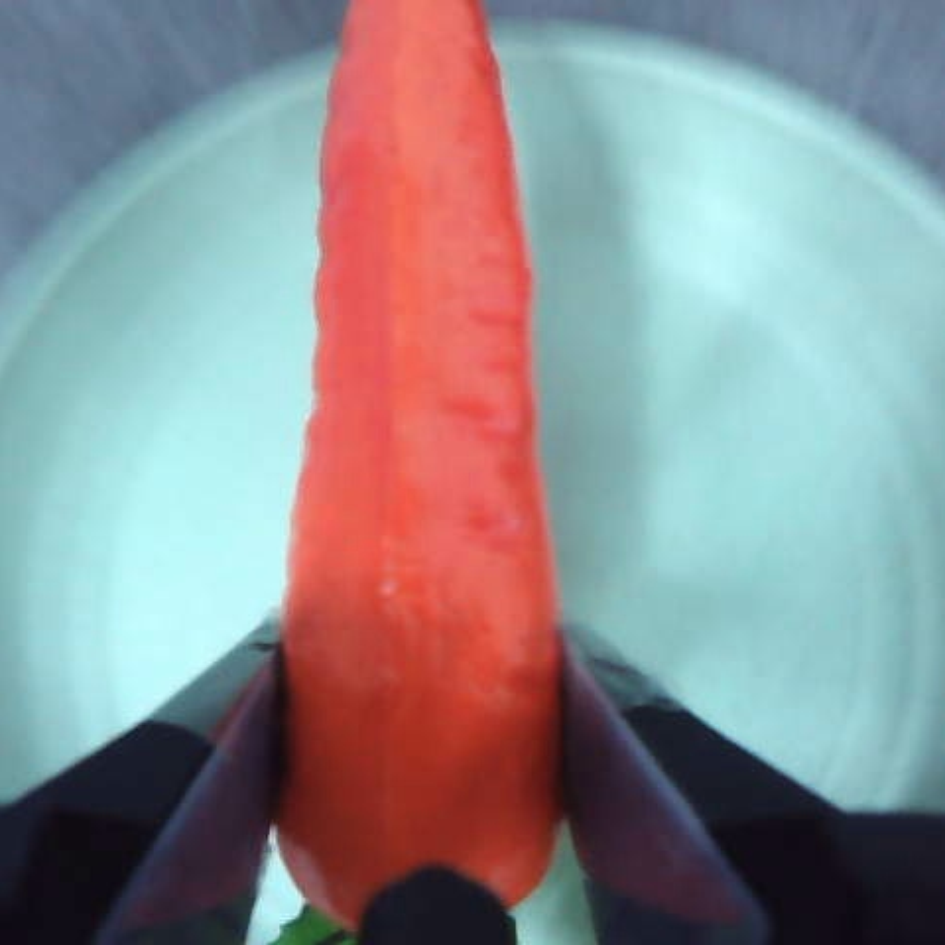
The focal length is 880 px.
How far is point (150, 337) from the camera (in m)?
0.197
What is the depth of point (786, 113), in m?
0.168
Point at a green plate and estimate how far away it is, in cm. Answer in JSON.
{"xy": [788, 345], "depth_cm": 17.6}
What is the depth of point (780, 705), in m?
0.165
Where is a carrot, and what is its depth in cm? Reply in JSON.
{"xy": [420, 640], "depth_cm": 10.4}
